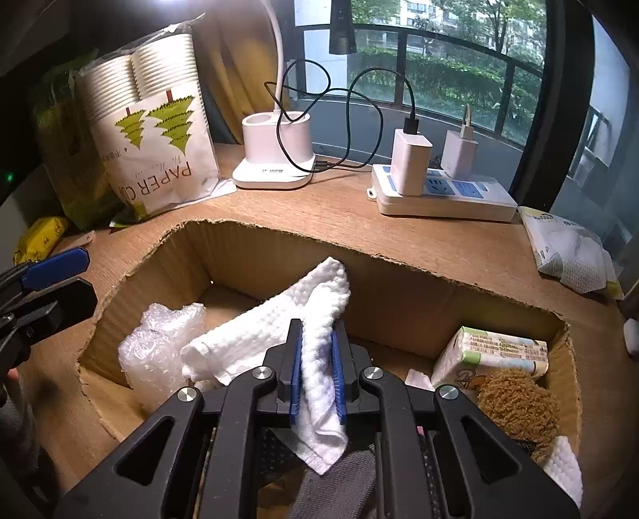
Operator: At which pixel can you see any box, and how far away, in centimetres? Not visible? Then just say none.
Robot: (399, 288), 12.1cm
